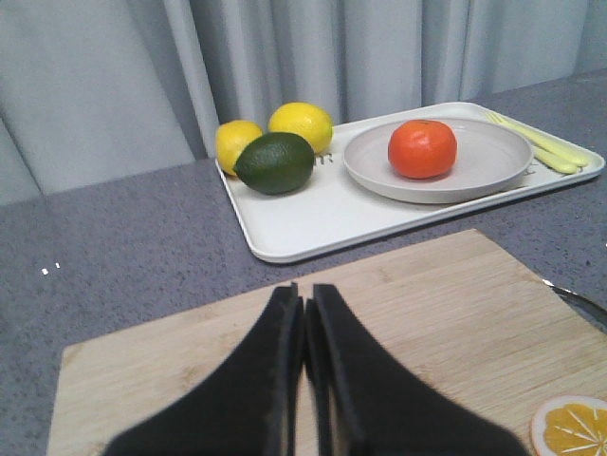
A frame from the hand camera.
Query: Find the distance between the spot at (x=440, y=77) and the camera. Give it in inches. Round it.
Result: 28 in.
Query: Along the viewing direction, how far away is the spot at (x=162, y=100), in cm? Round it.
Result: 58 cm.
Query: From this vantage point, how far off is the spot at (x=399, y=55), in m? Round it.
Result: 0.67 m.
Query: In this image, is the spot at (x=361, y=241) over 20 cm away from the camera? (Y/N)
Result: Y.
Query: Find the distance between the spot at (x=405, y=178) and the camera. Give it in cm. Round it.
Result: 51 cm.
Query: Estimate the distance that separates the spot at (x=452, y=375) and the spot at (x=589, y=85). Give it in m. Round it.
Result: 0.66 m.
